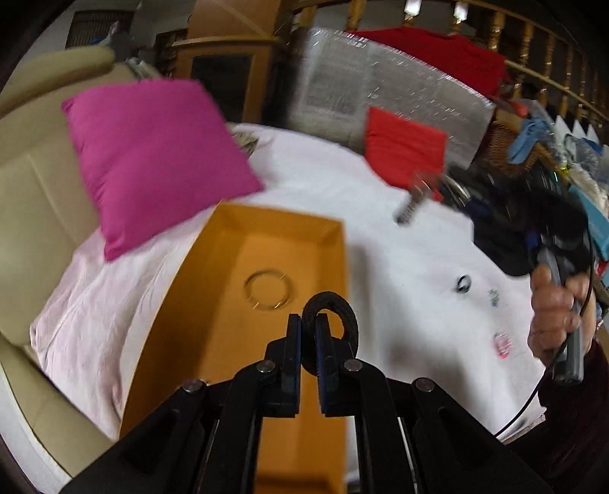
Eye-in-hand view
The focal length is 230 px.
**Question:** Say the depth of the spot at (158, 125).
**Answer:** Somewhere near 301 mm.

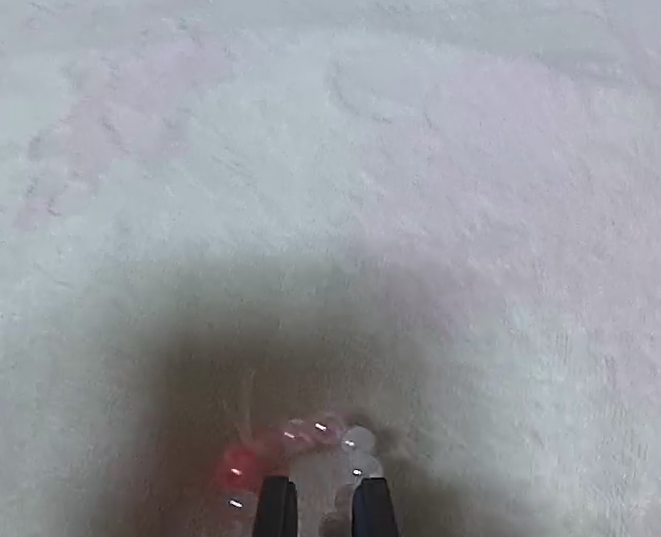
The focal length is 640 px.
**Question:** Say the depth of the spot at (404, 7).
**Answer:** Somewhere near 271 mm.

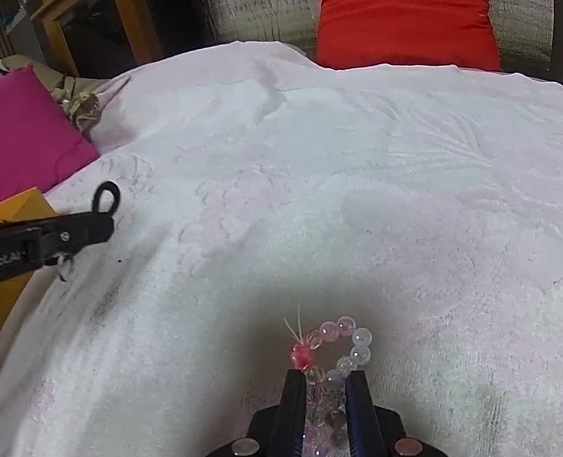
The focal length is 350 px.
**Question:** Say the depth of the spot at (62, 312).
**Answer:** Somewhere near 254 mm.

